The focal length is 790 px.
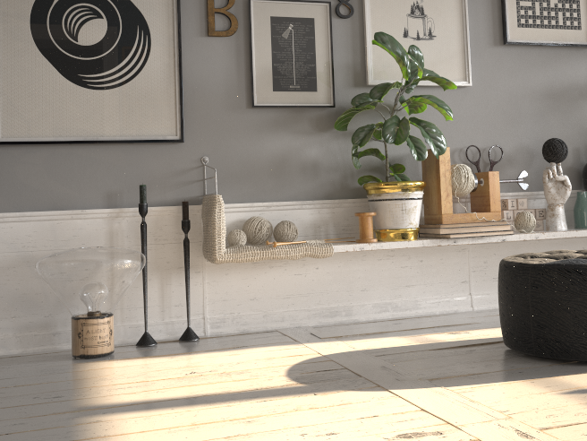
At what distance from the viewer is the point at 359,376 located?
2686 mm

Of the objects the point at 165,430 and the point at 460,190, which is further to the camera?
the point at 460,190

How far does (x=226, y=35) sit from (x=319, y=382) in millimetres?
1825

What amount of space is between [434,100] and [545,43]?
3.25 ft

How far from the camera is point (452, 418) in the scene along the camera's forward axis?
6.89ft

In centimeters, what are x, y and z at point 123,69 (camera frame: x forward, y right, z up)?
(359, -77, 68)

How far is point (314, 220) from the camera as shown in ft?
12.7

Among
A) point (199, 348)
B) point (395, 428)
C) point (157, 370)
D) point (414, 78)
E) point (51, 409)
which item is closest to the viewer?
point (395, 428)

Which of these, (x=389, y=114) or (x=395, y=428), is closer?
(x=395, y=428)

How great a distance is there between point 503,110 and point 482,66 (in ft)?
0.85

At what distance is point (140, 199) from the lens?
138 inches

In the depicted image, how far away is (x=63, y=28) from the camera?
3.52 metres

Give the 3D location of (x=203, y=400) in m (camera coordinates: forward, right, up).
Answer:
(2.47, -0.27, -0.54)

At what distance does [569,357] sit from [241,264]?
5.36 ft

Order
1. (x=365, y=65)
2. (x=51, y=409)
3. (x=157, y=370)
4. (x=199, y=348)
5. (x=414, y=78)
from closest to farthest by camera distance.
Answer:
(x=51, y=409) → (x=157, y=370) → (x=199, y=348) → (x=414, y=78) → (x=365, y=65)

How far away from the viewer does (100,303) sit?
128 inches

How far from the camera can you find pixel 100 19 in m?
3.56

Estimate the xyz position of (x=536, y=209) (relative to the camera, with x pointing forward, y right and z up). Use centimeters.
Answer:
(408, 127, 6)

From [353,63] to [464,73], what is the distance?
62cm

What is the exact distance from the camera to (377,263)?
3.95 m

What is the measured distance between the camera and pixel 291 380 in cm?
267

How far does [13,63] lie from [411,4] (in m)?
1.93
